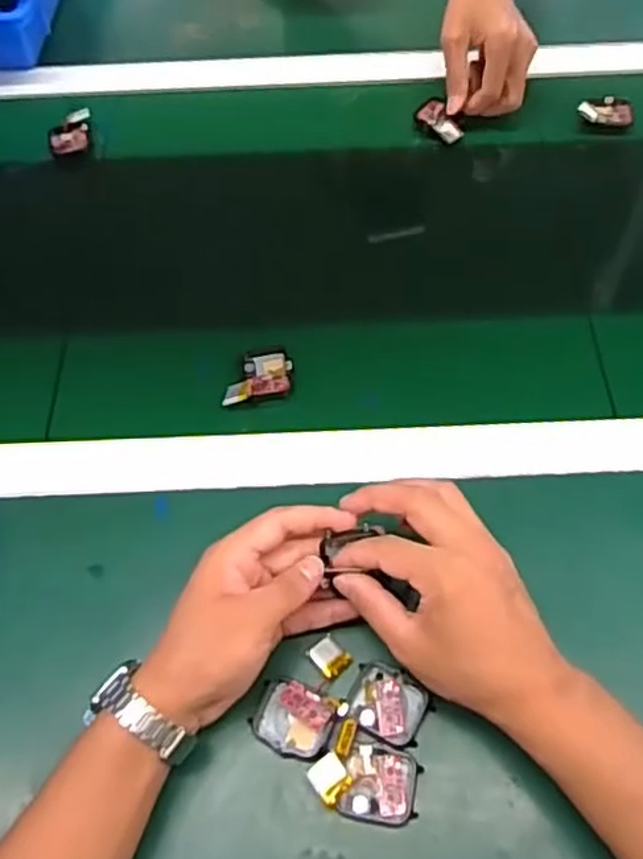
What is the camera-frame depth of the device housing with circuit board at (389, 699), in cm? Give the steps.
Edges: (351, 688), (424, 718)
Actual size across the view: about 4.6 cm
Size in pixels = sqrt((424 - 351)^2 + (718 - 688)^2) = 79 px
Focal length: about 770 px
Depth = focal length * actual size / size in pixels = 770 * 4.6 / 79 = 44.8 cm
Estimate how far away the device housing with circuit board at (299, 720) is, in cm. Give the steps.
Edges: (258, 704), (329, 738)
Actual size across the view: about 4.5 cm
Size in pixels = sqrt((329 - 258)^2 + (738 - 704)^2) = 79 px
Depth = focal length * actual size / size in pixels = 770 * 4.5 / 79 = 43.9 cm
